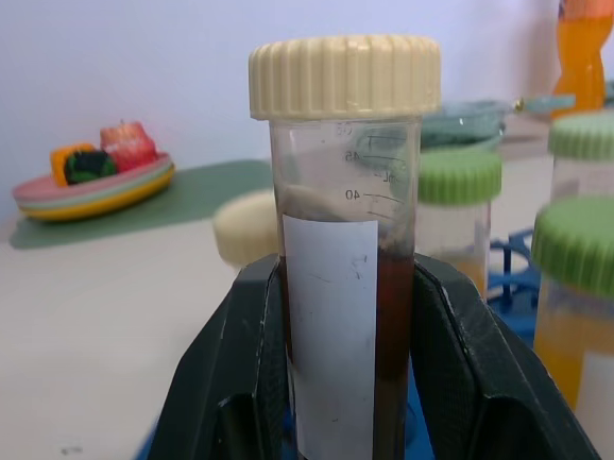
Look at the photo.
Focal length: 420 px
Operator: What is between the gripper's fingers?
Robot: A clear container with a cream lid and a blank white label is between the gripper's fingers.
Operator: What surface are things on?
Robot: A pale tabletop
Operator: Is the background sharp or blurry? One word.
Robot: Blurry
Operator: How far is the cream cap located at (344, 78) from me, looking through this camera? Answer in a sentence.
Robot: The distance from the camera to the cream cap located at (344, 78) is 6 centimeters.
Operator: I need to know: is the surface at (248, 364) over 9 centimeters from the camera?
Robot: No.
